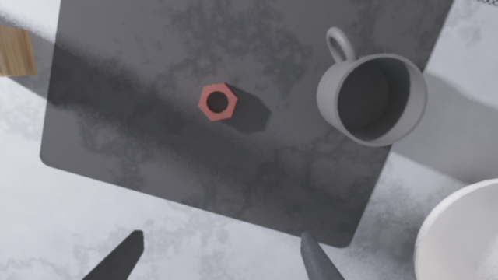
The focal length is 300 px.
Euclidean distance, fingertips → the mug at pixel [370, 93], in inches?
The mug at pixel [370, 93] is 10.4 inches away.
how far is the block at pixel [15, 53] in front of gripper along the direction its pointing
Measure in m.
About 0.200 metres along the axis.
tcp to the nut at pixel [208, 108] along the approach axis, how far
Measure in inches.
I'd say 7.9 inches.
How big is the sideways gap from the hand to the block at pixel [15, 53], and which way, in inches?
Roughly 9.2 inches left.
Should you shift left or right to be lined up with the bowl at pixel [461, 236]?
Right, that's it.
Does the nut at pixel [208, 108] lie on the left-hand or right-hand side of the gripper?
Left!
